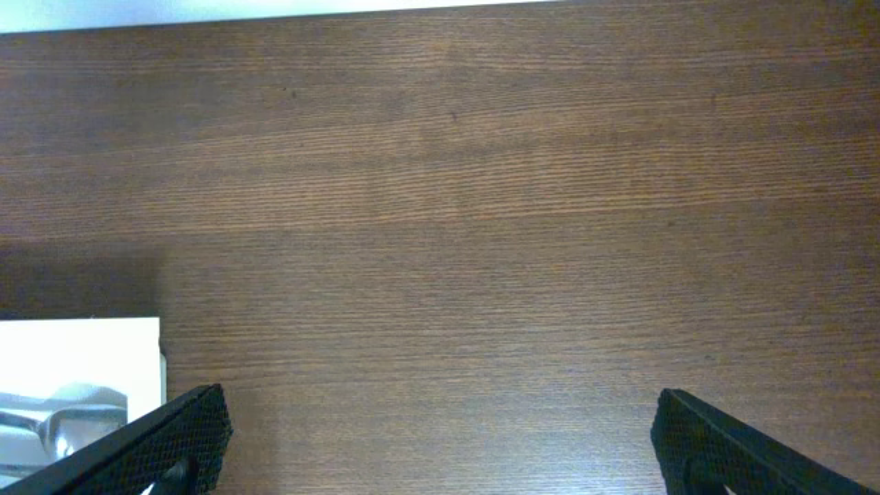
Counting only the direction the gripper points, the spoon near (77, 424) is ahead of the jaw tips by 136 millimetres.
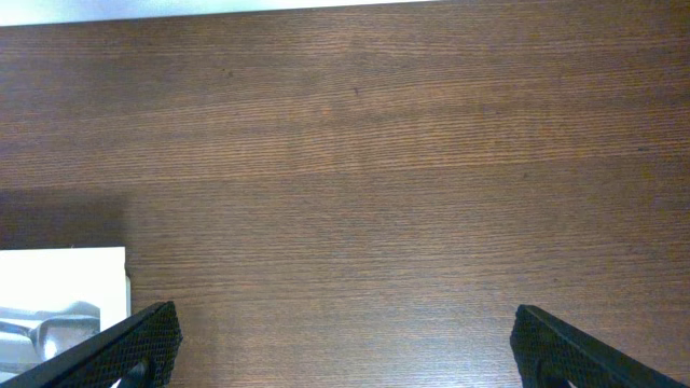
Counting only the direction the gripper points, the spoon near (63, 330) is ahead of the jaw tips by 136 millimetres.
